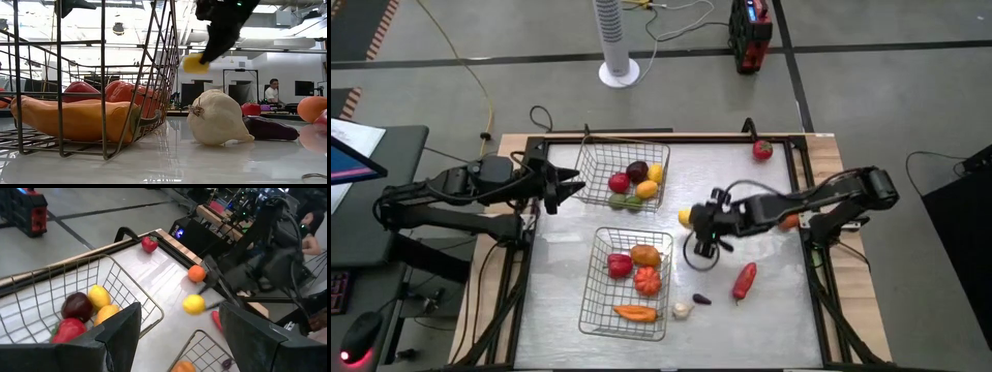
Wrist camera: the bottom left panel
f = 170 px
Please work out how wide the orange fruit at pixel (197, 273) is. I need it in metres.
roughly 0.079 metres
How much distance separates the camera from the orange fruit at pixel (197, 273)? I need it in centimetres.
It's roughly 72.6 centimetres from the lens.
